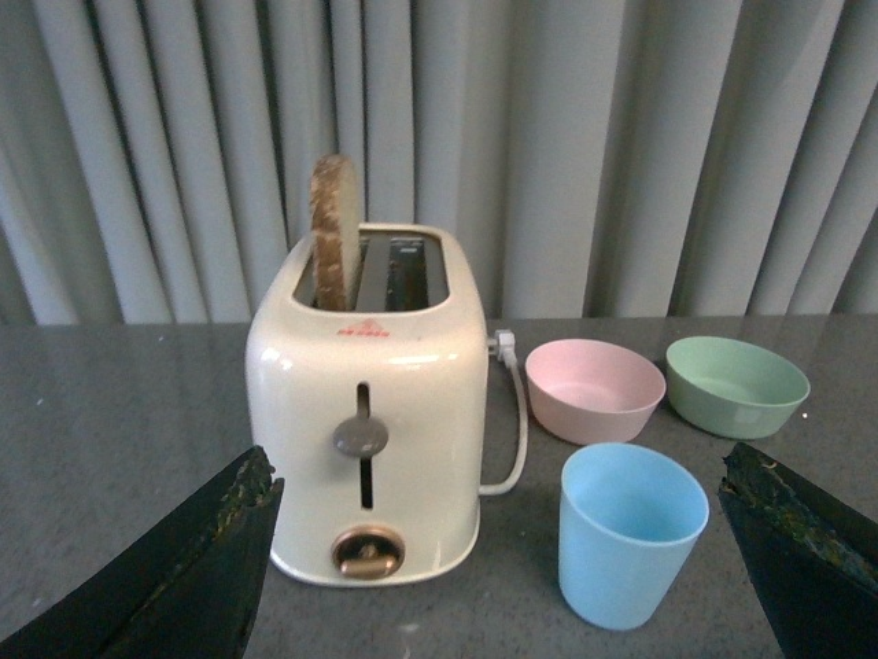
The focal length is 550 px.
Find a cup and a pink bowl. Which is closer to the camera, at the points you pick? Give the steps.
Cup: at (635, 511), depth ≈ 32.6 cm
Pink bowl: at (596, 391), depth ≈ 51.2 cm
Compare the depths: 32.6 < 51.2
Closer: cup
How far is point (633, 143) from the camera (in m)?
0.593
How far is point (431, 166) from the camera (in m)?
0.554
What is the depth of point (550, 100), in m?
0.536
